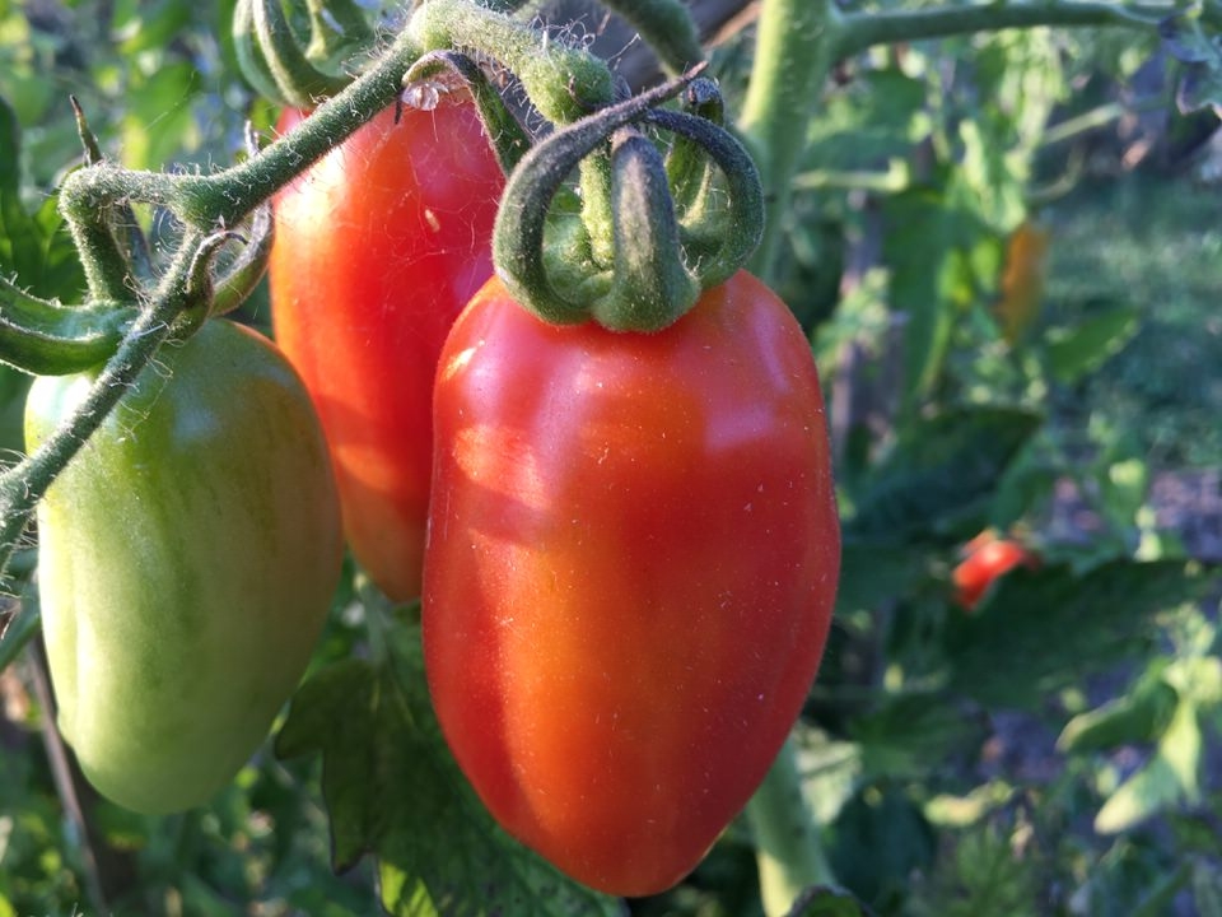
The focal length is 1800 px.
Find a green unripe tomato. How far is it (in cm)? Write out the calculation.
Pixel: (186, 564)
Edge pixels: (148, 809), (220, 320)
Size in pixels = √((220 - 148)² + (809 - 320)²) = 494 px
Real size ≈ 6.0 cm
Distance = focal length × real size / size in pixels = 1800 × 6.0 / 494 = 21.9 cm
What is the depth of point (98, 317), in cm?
20.8
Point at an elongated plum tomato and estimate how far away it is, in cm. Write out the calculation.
Pixel: (628, 573)
Edge pixels: (602, 889), (643, 339)
Size in pixels = √((643 - 602)² + (889 - 339)²) = 552 px
Real size ≈ 6.1 cm
Distance = focal length × real size / size in pixels = 1800 × 6.1 / 552 = 19.9 cm
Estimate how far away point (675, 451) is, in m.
0.19
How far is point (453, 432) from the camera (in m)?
0.20
